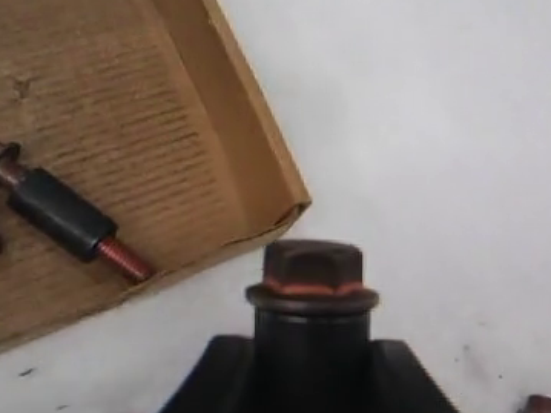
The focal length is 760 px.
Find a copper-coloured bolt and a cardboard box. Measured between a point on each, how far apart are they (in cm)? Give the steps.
Copper-coloured bolt: pixel (43, 198), depth ≈ 25.1 cm
Cardboard box: pixel (32, 6), depth ≈ 29.0 cm
Gap in the image plane ≈ 7.4 cm
Depth gap = 29.0 - 25.1 = 3.9 cm
Straight-line distance = √(gap in the image plane² + depth gap²) = √(7.4² + 3.9²) = 8.4 cm
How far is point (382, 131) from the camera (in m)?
0.310
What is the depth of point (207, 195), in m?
0.282
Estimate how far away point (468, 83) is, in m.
0.329
